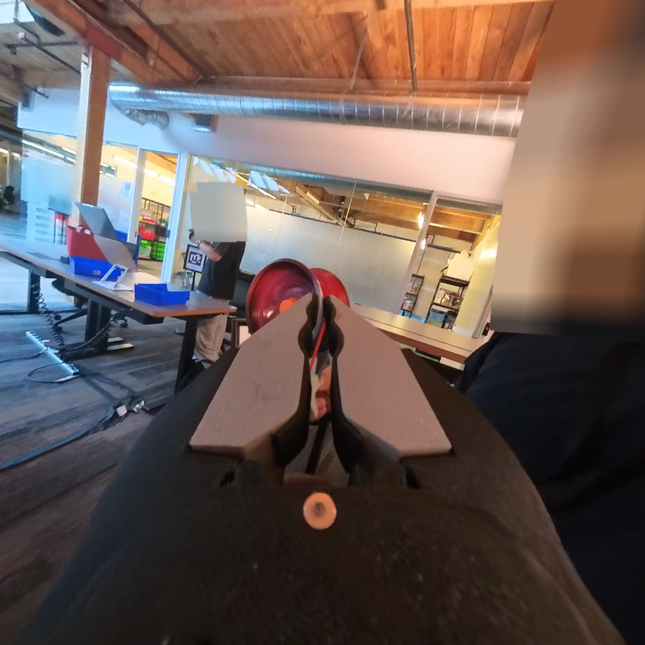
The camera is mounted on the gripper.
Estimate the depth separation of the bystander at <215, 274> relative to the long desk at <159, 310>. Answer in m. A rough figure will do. 0.7m.
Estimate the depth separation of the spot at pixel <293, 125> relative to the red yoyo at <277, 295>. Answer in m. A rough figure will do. 3.4m.
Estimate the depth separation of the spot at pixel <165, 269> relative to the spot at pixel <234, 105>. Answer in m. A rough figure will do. 1.8m.
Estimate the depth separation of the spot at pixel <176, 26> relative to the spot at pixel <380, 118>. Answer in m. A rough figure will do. 0.8m.
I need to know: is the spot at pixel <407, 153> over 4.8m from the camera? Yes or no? No.
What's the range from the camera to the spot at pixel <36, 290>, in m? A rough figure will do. 2.8m.
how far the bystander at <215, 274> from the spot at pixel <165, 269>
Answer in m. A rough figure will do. 2.9m.
